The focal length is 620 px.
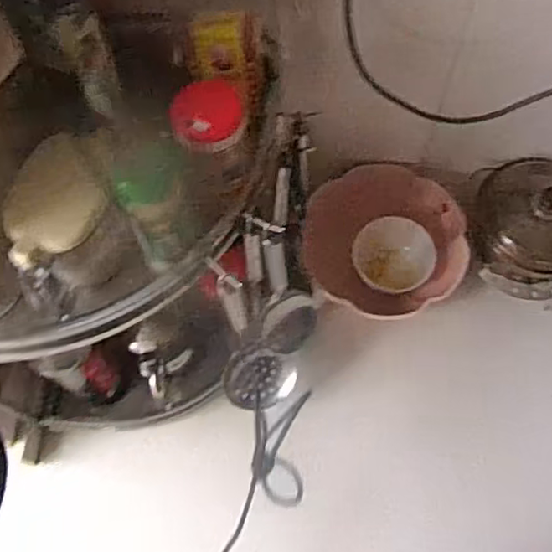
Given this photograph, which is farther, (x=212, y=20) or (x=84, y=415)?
(x=84, y=415)

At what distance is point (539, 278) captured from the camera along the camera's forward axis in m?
0.81

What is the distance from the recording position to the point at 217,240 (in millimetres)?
506

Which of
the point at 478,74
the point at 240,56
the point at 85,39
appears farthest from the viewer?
the point at 478,74

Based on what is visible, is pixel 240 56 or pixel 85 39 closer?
pixel 85 39

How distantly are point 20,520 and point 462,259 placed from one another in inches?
25.24

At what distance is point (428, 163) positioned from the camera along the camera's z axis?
2.842 ft

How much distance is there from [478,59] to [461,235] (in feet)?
0.85

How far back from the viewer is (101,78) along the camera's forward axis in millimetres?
454

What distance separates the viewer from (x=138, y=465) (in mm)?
794

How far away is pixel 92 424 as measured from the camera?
83.1 cm

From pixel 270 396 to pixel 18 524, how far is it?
32.7cm

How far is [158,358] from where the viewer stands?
75.6 cm

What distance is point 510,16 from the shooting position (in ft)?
2.00

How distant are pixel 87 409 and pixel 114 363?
0.358ft

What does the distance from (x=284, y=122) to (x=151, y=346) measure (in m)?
0.33

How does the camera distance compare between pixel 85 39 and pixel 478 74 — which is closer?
pixel 85 39

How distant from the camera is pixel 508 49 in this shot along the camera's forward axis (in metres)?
0.64

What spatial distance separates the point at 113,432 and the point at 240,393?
0.19 m

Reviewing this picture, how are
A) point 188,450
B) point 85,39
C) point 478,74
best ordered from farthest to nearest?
point 188,450
point 478,74
point 85,39

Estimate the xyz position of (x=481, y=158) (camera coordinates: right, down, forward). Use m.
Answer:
(0.303, -0.173, 0.899)

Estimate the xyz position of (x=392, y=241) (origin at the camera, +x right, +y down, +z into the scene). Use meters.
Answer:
(0.166, -0.049, 0.875)

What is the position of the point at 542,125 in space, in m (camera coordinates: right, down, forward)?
(0.556, -0.315, 1.263)
